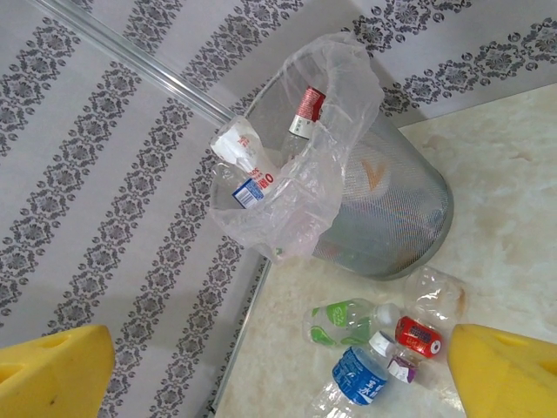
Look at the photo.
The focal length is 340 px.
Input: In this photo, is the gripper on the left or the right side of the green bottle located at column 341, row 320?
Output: left
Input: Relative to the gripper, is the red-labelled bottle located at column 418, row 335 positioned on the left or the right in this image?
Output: right
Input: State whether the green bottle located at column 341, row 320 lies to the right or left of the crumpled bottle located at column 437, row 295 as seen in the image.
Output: left
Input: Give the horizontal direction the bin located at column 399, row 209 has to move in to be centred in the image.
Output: left
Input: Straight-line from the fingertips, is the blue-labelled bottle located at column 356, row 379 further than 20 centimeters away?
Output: yes
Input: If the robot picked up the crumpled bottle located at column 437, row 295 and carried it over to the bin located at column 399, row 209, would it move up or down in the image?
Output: up
